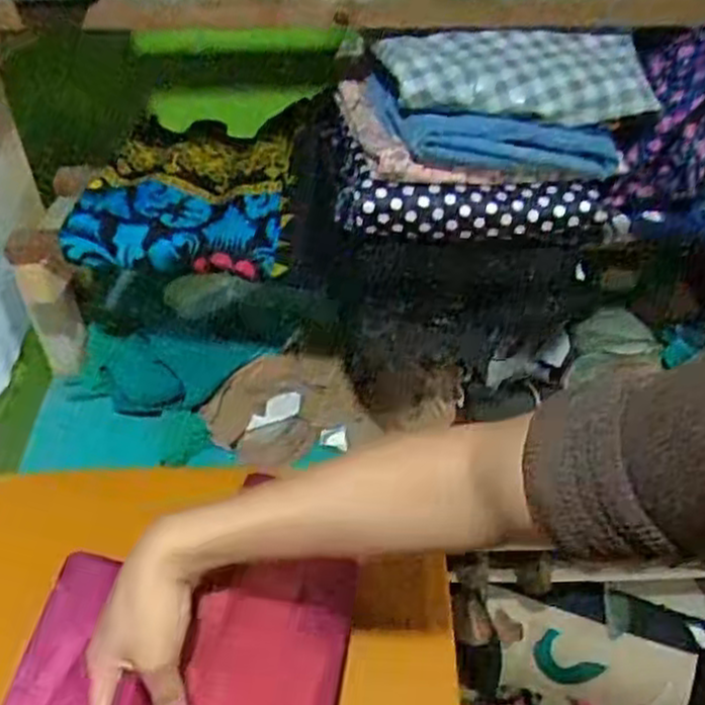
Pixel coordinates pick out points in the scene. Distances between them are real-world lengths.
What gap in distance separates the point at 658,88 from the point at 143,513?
0.637m

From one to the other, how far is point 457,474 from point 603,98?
39.4 cm

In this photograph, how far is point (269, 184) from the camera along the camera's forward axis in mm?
860

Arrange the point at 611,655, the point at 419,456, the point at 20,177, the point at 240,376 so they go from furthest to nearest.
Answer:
the point at 611,655 → the point at 240,376 → the point at 20,177 → the point at 419,456

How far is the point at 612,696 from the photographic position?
4.236 feet

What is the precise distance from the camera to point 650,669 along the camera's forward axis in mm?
1317

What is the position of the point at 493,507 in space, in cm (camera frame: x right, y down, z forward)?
(7.8, 8.6, 44.4)

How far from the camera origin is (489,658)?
132.4cm

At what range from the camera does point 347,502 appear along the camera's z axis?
450mm

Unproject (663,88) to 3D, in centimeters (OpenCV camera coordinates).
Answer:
(27.4, -23.3, 69.6)

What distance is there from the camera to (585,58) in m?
0.668

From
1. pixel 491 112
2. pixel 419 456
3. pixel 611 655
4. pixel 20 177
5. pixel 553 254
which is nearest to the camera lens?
pixel 419 456

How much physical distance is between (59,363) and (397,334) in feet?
1.512

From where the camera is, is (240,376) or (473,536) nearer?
(473,536)

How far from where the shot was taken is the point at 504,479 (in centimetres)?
43.8

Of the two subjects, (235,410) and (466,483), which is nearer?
(466,483)

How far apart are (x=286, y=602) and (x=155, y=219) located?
0.433 m

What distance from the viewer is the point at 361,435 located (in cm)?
96.9

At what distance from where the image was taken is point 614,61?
0.678m

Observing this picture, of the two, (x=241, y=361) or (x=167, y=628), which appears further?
(x=241, y=361)

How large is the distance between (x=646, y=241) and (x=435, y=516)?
1.535ft

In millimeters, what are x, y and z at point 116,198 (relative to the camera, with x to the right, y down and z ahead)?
(-240, -157, 821)

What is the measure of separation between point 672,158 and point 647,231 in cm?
8.2
